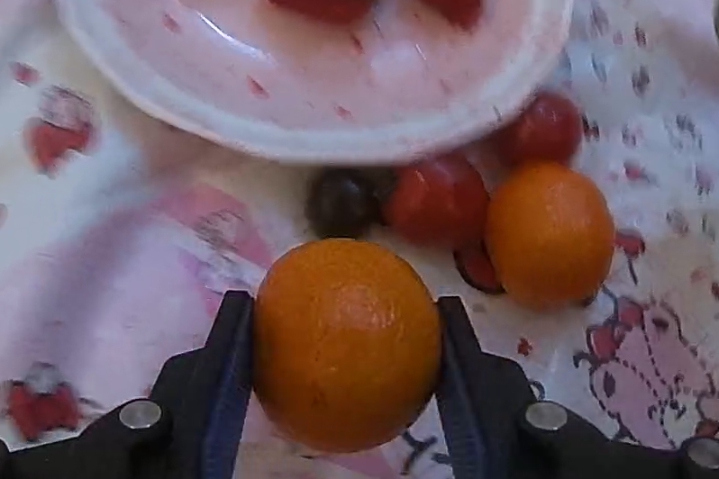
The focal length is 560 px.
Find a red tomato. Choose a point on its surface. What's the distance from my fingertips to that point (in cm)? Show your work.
Where the fingertips would meet: pixel (339, 314), depth ≈ 13.1 cm
Red tomato: pixel (434, 203), depth ≈ 15.9 cm
Ahead = object depth − fingertip depth = 15.9 − 13.1 = 2.8 cm
Right of the fingertips ≈ 2.8 cm
Down from the fingertips ≈ -2.5 cm
Straight-line distance = √(ahead² + right² + down²) = √(2.8² + 2.8² + (-2.5)²) = 4.7 cm
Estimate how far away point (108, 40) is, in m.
0.163
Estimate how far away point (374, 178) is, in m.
0.166
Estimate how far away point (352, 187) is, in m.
0.164
